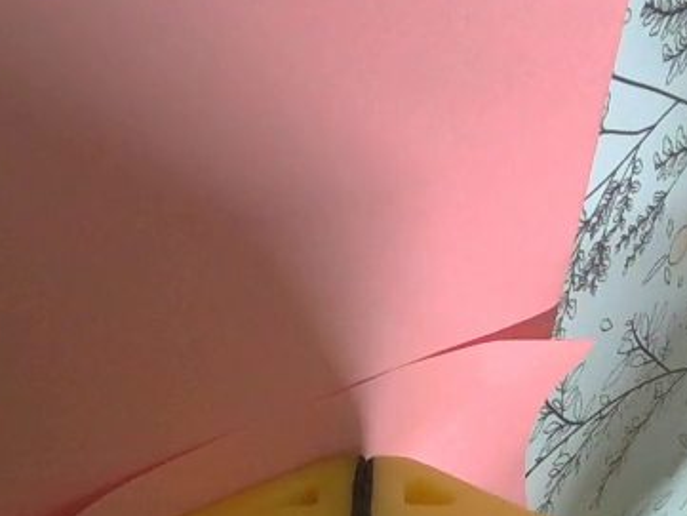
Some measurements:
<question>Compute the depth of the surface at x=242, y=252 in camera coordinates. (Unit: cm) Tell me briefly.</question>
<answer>Measured from the camera, the surface at x=242, y=252 is 6.9 cm away.</answer>
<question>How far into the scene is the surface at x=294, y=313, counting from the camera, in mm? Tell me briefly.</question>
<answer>Seen from the camera, the surface at x=294, y=313 lies at a depth of 77 mm.</answer>
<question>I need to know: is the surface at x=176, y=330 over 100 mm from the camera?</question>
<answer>no</answer>
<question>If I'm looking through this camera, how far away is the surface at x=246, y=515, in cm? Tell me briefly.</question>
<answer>The estimated depth of the surface at x=246, y=515 from the camera is 7.6 cm.</answer>
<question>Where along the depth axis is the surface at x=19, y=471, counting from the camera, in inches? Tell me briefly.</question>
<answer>The estimated depth of the surface at x=19, y=471 from the camera is 2.4 in.</answer>
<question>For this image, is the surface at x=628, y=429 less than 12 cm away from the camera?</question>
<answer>no</answer>
